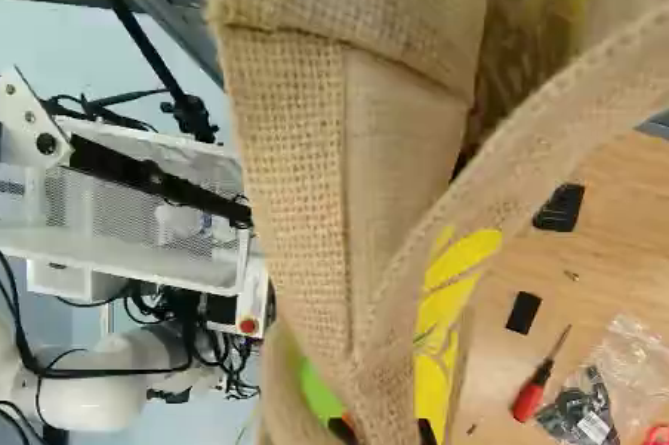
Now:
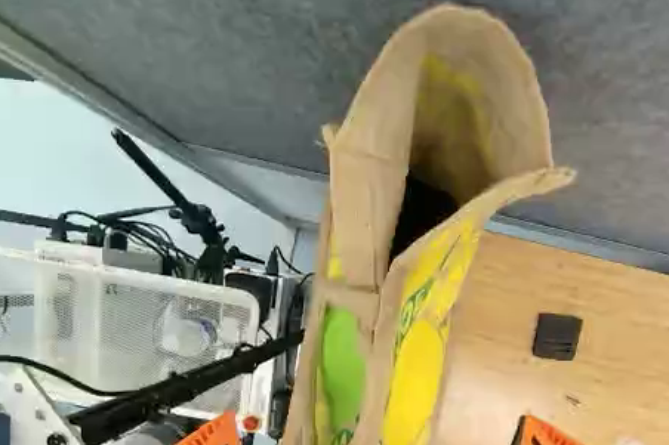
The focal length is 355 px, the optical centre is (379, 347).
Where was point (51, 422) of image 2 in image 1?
[40, 124]
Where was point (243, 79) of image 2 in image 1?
out of view
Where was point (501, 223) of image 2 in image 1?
hidden
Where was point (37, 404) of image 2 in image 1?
[28, 105]
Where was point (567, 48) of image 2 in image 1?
out of view
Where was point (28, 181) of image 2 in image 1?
hidden
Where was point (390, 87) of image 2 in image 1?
out of view
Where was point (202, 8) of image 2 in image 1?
out of view
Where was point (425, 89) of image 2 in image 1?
out of view
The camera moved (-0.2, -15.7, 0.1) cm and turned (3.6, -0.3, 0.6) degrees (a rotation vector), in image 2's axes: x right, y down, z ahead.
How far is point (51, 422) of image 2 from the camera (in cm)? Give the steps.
In image 1: (40, 124)
Lens distortion: too large to triangulate
Estimated depth: about 20.3 cm
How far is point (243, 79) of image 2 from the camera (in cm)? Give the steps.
In image 1: out of view, so can't triangulate
Estimated depth: about 30.1 cm
